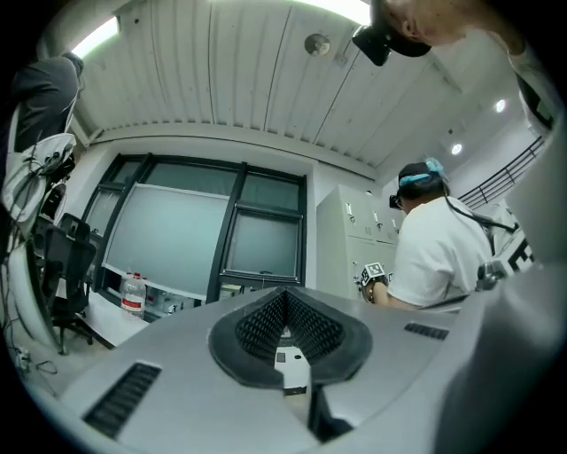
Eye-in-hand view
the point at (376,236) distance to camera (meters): 0.92
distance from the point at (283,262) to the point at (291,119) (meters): 1.78
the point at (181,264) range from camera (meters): 1.19
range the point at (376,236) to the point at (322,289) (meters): 0.60
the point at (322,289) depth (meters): 0.98
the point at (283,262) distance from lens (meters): 1.49
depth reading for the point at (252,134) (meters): 1.59
